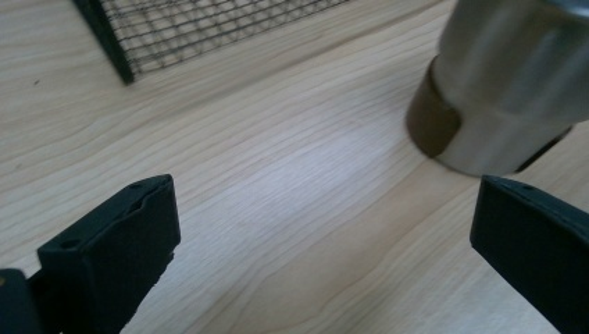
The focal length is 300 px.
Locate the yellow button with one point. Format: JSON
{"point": null}
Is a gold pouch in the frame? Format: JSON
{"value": false}
Check whether the camera can see a steel cup. Format: JSON
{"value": true}
How far does the point at <70, 39> sit from the point at <261, 244> in cm? Format: JSON
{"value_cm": 19.0}
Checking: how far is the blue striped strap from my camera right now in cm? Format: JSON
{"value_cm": null}
